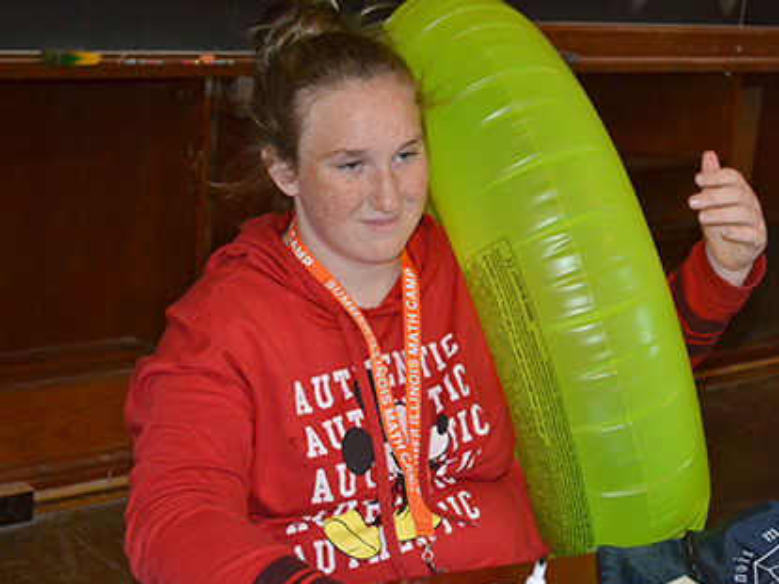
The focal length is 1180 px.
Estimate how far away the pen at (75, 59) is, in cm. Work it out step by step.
Edges: (40, 57), (103, 57)
Real span across the view: about 11.7 cm
Span in pixels = 103 - 40 = 63 px
Distance = focal length * real span / span in pixels = 1180 * 11.7 / 63 = 219.1 cm
